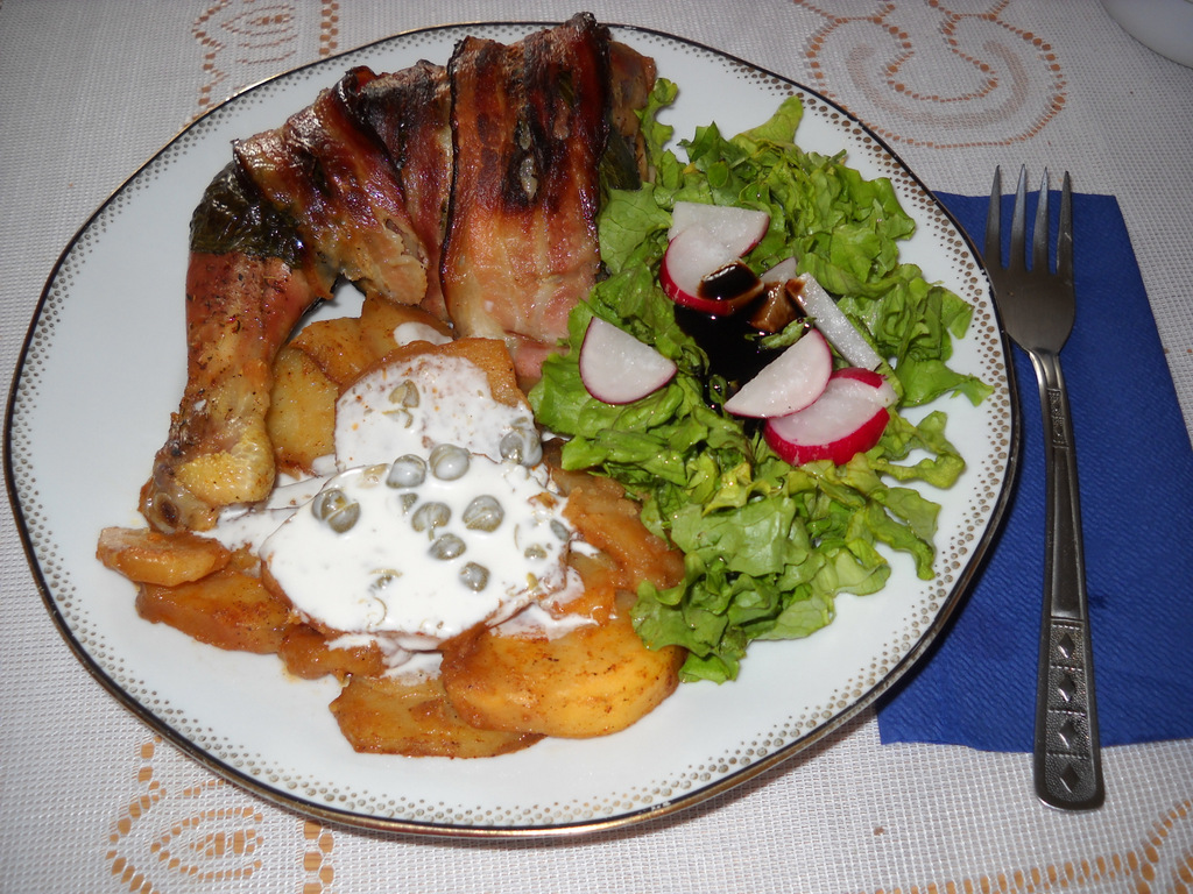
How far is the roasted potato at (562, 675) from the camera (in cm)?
29.3
